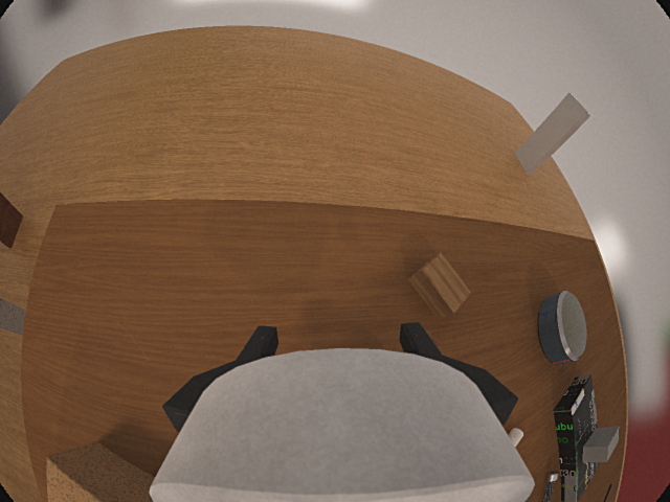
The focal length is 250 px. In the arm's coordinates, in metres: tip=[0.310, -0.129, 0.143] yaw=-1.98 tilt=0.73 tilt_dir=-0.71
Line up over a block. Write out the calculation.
Block: at (440, 287)
Where the gripper would land if lowered vertically: (321, 342)
Offset right in the image ≈ 0.084 m
Offset up in the image ≈ 0.035 m
Image right, in the arm's axes = (cos(yaw), sin(yaw)) = (cos(-1.98), sin(-1.98)) = (-0.398, -0.917)
Image up, in the arm's axes = (-sin(yaw), cos(yaw)) = (0.917, -0.398)
Move = offset right × image right + offset up × image up = 0.084 × (-0.398, -0.917) + 0.035 × (0.917, -0.398) = (-0.001, -0.091) m
Goal = tip + move = (0.310, -0.129) + (-0.001, -0.091) = (0.309, -0.220) m
Length of the move = √((-0.001)² + (-0.091)²) = 0.091 m
Lined up already (within 0.02 m)? 0.091 ≥ 0.02, so no
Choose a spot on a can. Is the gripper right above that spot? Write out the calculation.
Can: at (561, 328)
Where the gripper would land if lowered vertically: (321, 342)
Offset right in the image ≈ 0.241 m
Offset up in the image ≈ -0.013 m (measured parallel to the ground, though from here the point appears above the landing spot)
Image right, in the arm's axes = (cos(yaw), sin(yaw)) = (cos(-1.98), sin(-1.98)) = (-0.398, -0.917)
Image up, in the arm's axes = (-sin(yaw), cos(yaw)) = (0.917, -0.398)
Move = offset right × image right + offset up × image up = 0.241 × (-0.398, -0.917) + (-0.013) × (0.917, -0.398) = (-0.108, -0.216) m
Goal = tip + move = (0.310, -0.129) + (-0.108, -0.216) = (0.202, -0.345) m
Length of the move = √((-0.108)² + (-0.216)²) = 0.241 m
Lined up (within 0.02 m)? 0.241 ≥ 0.02, so no
